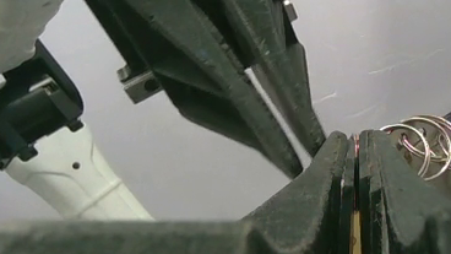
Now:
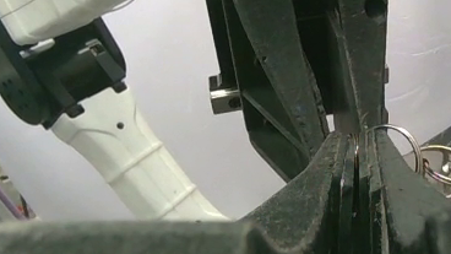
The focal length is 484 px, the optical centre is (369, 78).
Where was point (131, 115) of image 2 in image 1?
[88, 154]
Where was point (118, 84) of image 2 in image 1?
[74, 122]
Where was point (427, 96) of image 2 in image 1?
[383, 112]
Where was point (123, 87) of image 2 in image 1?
[79, 126]
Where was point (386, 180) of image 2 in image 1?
on the gripper
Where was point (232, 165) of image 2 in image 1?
[189, 186]
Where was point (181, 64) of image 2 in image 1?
hidden
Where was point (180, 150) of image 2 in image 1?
[135, 173]
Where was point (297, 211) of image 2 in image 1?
on the gripper
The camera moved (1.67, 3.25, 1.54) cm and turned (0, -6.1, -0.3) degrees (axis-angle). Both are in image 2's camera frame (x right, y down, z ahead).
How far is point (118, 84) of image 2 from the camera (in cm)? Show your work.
In image 1: (74, 122)
Lens distortion: small
Corrected for the turn = (74, 122) rotated by (0, 6.1, 0.3) degrees = (140, 118)
Shift in y = 118 − 84 = 34 px
Pixels from centre = 118 − 78 = 40 px
Depth = (focal length × move down − pixels from centre × move ahead) ÷ shift = (484 × 3.25 − 40 × 1.54) ÷ 34 = (1573 − 61.6) ÷ 34 = 1511.4 ÷ 34 = 44.5 cm
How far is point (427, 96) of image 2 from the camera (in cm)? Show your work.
In image 1: (383, 112)
Lens distortion: small
Corrected for the turn = (383, 112) rotated by (0, 6.1, 0.3) degrees = (435, 113)
Shift in y = 113 − 96 = 17 px
Pixels from centre = 113 − 78 = 35 px
Depth = (focal length × move down − pixels from centre × move ahead) ÷ shift = (484 × 3.25 − 35 × 1.54) ÷ 17 = (1573 − 53.9) ÷ 17 = 1519.1 ÷ 17 = 89.4 cm
